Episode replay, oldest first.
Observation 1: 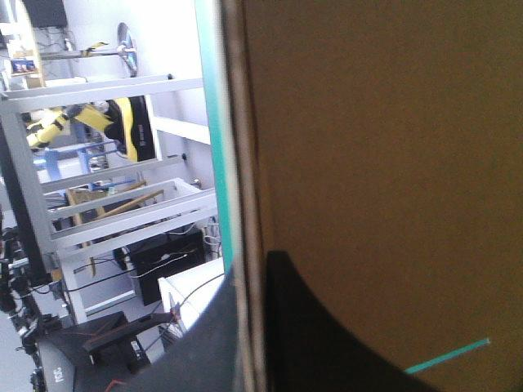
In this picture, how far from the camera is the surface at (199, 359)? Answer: 6.7 cm.
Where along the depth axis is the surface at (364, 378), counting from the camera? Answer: 5.9 cm.
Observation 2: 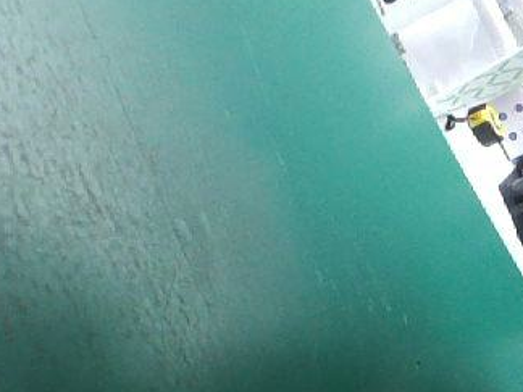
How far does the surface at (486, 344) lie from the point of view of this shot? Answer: 66.0 cm.
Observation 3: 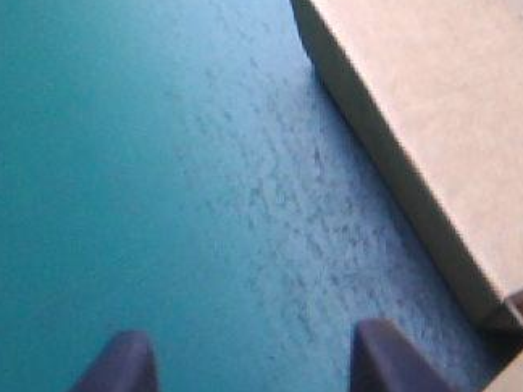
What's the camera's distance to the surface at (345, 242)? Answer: 42.3 cm.
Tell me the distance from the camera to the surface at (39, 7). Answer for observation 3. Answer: 50.3 cm.
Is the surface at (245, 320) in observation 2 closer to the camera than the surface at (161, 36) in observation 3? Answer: Yes.
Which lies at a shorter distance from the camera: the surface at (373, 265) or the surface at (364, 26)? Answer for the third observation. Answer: The surface at (364, 26).
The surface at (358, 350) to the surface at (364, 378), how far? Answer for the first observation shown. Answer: 1.0 cm.
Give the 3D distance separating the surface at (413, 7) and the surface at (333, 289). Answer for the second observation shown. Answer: 48.5 cm.
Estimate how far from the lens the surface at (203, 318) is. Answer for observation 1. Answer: 8.2 cm.
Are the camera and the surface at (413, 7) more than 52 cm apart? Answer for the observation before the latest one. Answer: Yes.
